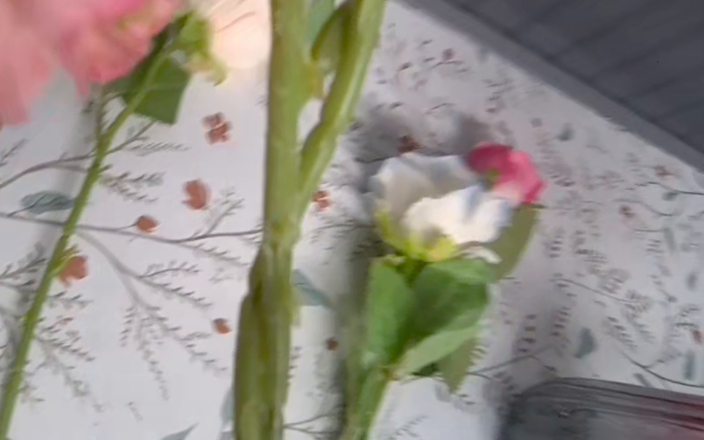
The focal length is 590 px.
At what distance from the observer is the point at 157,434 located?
264mm

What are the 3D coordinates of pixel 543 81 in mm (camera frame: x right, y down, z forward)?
(159, -112, 539)

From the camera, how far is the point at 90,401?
0.248 meters

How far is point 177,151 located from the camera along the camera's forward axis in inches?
11.81

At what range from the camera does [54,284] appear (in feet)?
0.811

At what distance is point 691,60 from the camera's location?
592mm

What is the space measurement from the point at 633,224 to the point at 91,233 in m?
0.483

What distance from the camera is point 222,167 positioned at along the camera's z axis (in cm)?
31.6

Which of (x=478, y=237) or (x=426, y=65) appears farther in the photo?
(x=426, y=65)

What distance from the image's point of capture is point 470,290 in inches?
13.60

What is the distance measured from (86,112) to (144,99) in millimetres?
30

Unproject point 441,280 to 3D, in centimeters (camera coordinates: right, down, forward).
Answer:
(4.7, 3.1, 34.4)

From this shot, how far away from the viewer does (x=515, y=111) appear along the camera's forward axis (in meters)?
0.503

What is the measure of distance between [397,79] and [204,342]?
226mm

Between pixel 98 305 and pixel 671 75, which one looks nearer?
pixel 98 305

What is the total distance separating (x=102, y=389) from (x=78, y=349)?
2.0 cm

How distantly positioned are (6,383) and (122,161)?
0.356ft

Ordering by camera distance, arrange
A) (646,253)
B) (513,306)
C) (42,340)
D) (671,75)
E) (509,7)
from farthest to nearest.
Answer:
(671,75) → (646,253) → (509,7) → (513,306) → (42,340)

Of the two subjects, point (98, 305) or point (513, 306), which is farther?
point (513, 306)

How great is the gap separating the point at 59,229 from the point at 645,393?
32.9 cm

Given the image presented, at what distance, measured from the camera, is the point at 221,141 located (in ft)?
1.047

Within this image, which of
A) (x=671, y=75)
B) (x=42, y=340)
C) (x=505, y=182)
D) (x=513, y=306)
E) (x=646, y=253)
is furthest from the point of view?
(x=671, y=75)

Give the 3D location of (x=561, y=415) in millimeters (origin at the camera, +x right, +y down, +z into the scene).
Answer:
(120, 108, 380)
